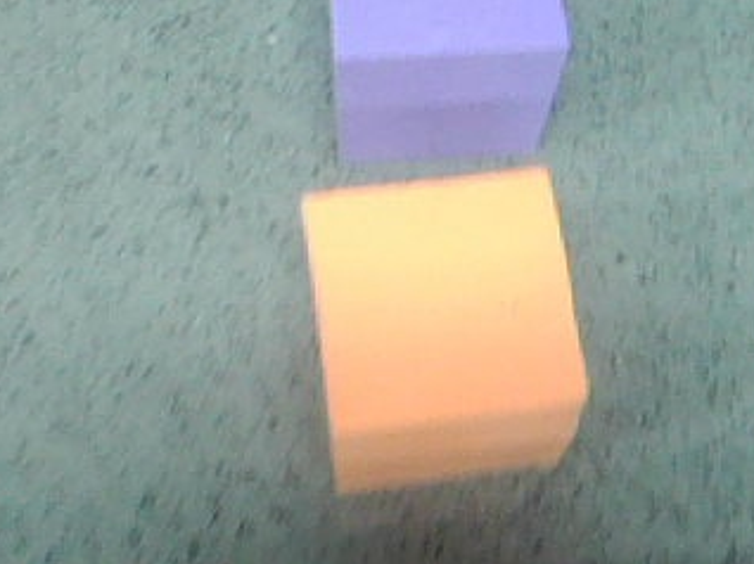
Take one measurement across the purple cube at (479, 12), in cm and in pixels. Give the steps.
Real size: about 5.9 cm
Edge pixels: (334, 20), (563, 9)
Size in pixels = sqrt((563 - 334)^2 + (20 - 9)^2) = 229 px
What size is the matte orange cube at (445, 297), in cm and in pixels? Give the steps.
Real size: about 7.7 cm
Edge pixels: (431, 180), (467, 474)
Size in pixels = sqrt((467 - 431)^2 + (474 - 180)^2) = 296 px
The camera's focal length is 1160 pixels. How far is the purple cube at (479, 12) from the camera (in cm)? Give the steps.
Distance from the camera = focal length * real size / size in pixels = 1160 * 5.9 / 229 = 29.9 cm
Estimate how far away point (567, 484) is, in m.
0.31
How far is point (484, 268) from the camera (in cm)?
26.8
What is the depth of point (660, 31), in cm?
37.0
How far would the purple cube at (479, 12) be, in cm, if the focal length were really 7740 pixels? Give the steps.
Distance from the camera = focal length * real size / size in pixels = 7740 * 5.9 / 229 = 199.4 cm
